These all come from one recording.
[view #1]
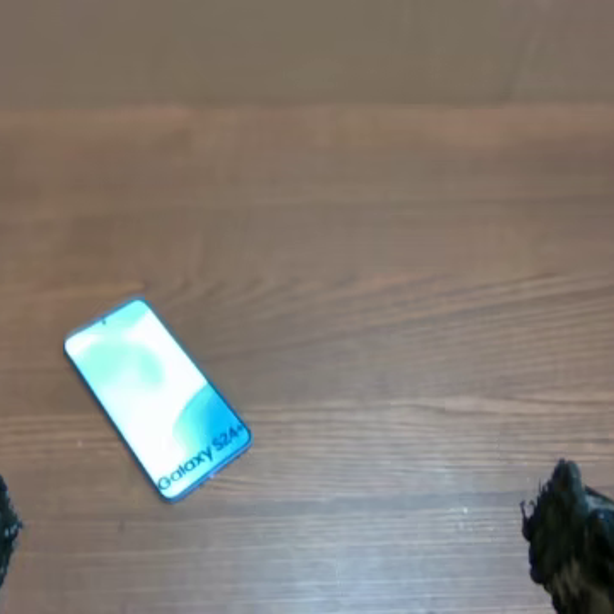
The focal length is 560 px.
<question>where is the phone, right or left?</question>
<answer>left</answer>
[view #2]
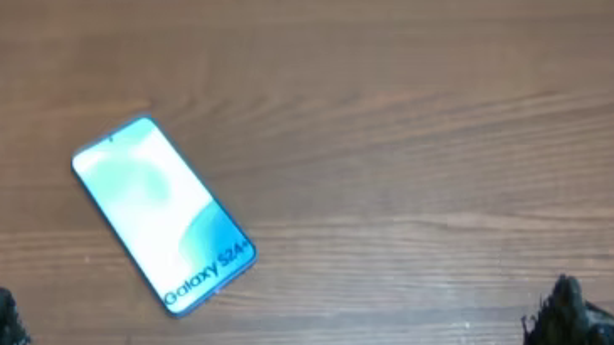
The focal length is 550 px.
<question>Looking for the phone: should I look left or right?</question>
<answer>left</answer>
